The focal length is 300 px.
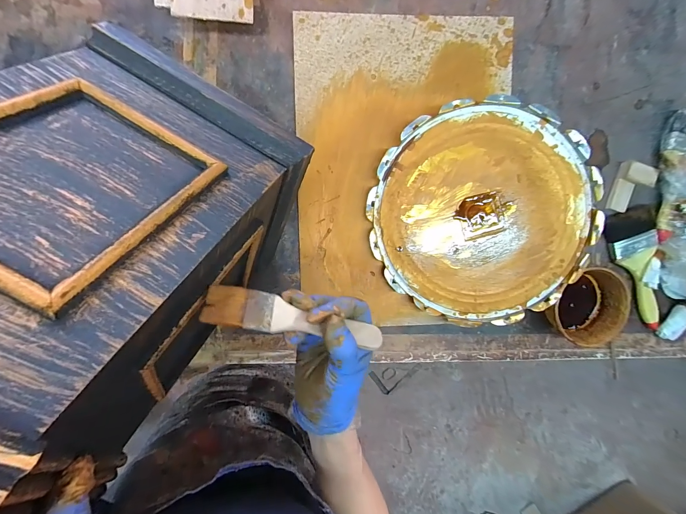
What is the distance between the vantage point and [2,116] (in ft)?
0.60

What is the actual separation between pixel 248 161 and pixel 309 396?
207mm

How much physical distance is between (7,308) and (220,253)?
0.354 feet

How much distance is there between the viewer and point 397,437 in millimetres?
1187

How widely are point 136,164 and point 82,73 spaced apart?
0.10 m

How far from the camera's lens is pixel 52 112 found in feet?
0.66

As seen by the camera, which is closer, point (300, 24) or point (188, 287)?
point (188, 287)

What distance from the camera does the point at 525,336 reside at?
46.9cm

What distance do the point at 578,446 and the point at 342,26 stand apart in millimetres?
1580

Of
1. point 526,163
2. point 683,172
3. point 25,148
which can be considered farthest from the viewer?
point 683,172

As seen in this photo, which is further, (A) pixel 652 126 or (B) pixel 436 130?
(A) pixel 652 126

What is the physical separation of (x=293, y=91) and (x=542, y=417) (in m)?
1.46

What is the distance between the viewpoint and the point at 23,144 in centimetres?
18.4

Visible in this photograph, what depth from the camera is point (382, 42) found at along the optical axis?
41.9 cm

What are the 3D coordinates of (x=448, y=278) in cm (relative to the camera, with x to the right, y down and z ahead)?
(15.3, 3.1, 43.0)

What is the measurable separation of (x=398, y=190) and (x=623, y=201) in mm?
354

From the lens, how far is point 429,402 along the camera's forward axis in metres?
1.21

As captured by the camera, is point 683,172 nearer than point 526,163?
No

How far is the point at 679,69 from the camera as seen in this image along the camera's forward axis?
0.46 metres

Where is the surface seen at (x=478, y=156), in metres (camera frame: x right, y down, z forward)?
(0.185, -0.137, 0.406)

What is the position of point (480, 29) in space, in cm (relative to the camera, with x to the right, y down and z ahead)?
(19.6, -32.5, 42.5)

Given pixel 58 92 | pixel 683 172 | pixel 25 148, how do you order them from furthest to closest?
pixel 683 172, pixel 58 92, pixel 25 148

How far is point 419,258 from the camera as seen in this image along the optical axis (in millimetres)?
431
